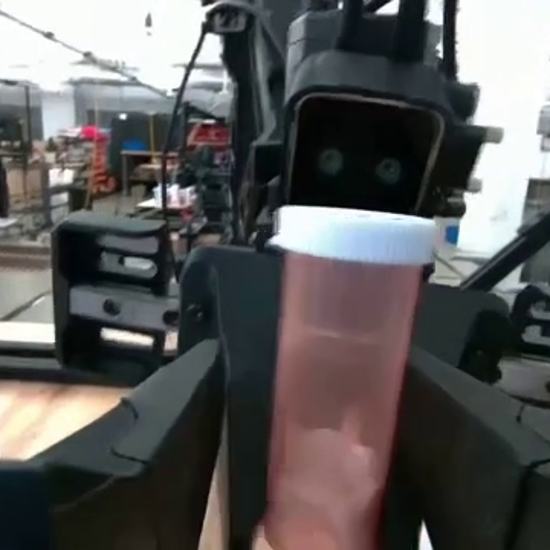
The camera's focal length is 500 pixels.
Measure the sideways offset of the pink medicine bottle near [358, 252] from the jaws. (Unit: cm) right 0.4 cm
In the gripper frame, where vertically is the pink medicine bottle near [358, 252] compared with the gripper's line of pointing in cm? up 3.3 cm
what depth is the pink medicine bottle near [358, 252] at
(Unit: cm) 7.8 cm
